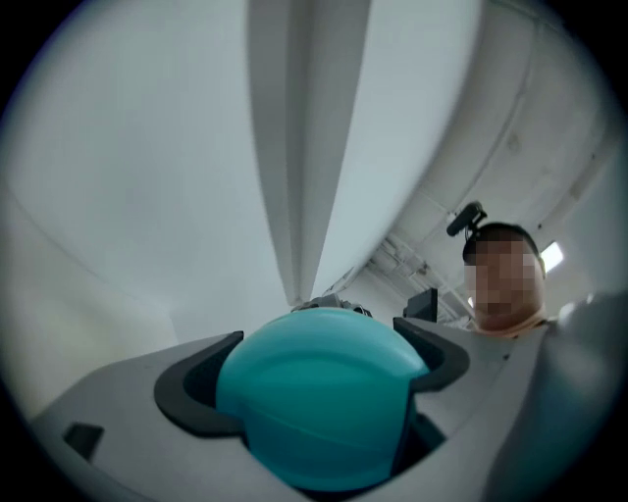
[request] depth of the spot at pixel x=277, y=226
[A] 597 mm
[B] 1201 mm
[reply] A
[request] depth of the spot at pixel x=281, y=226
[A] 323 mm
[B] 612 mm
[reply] B
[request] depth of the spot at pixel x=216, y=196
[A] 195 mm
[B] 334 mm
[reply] B
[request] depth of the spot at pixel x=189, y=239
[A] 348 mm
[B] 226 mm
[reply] A
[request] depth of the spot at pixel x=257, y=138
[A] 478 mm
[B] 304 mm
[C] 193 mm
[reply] B
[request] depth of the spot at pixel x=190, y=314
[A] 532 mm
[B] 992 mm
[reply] A
